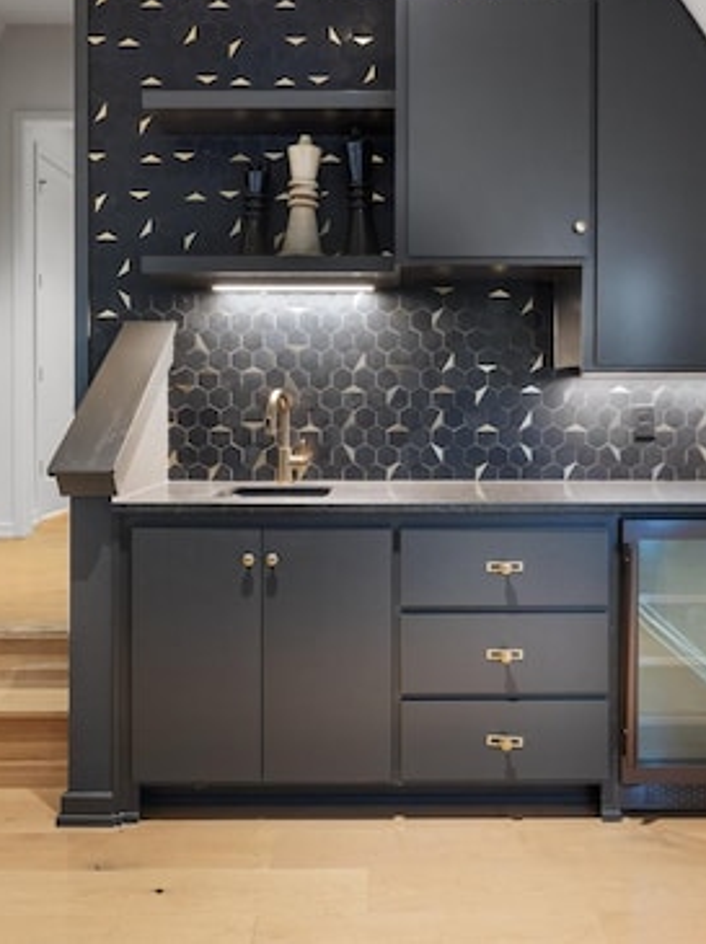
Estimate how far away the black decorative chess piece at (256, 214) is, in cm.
293.8
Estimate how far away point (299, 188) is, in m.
2.900
